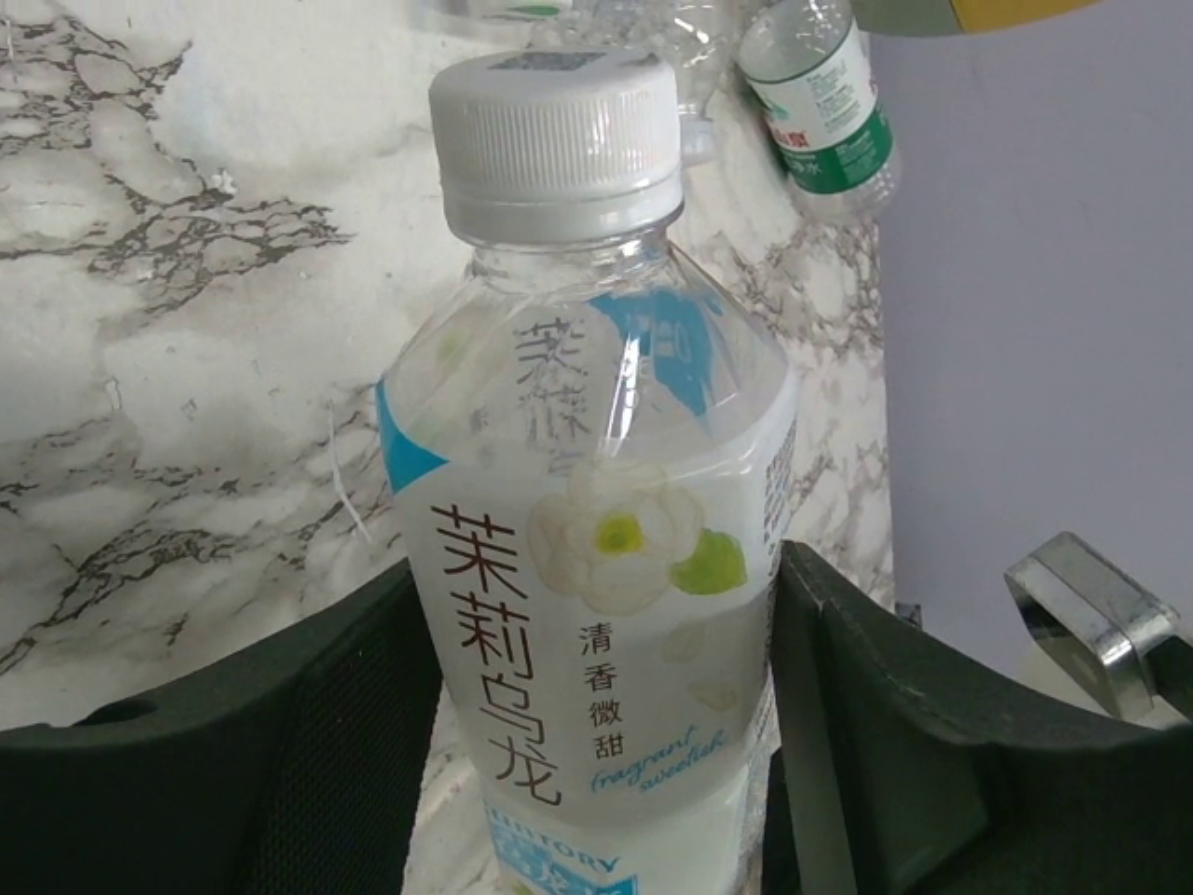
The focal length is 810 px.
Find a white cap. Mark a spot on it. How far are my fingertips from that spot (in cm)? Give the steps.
Where the fingertips would meet: pixel (608, 558), depth: about 14.9 cm
White cap: pixel (556, 120), depth: about 9.0 cm
Forward = object depth - fingertip depth = 9.0 - 14.9 = -5.9 cm
Right of the fingertips: about -0.3 cm
Down from the fingertips: about -5.6 cm
Total distance = sqrt(forward^2 + right^2 + down^2) = sqrt((-5.9)^2 + (-0.3)^2 + (-5.6)^2) = 8.1 cm
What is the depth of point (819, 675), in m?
0.104
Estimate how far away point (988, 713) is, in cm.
7.2
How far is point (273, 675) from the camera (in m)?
0.085
